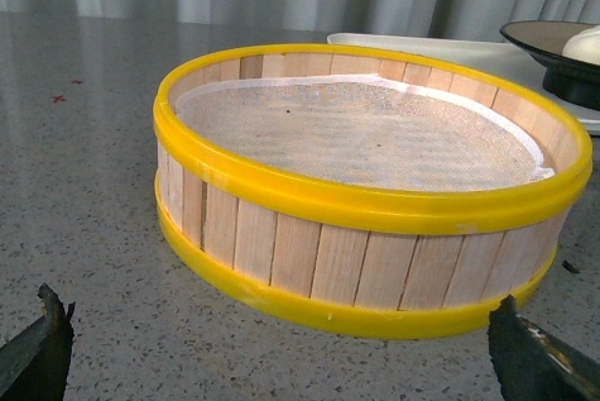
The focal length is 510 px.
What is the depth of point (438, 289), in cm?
19.8
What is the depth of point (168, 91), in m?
0.264
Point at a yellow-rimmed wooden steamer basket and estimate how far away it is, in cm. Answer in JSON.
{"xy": [337, 257], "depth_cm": 19.3}
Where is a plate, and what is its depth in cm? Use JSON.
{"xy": [571, 76], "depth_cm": 41.1}
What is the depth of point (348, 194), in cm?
18.1
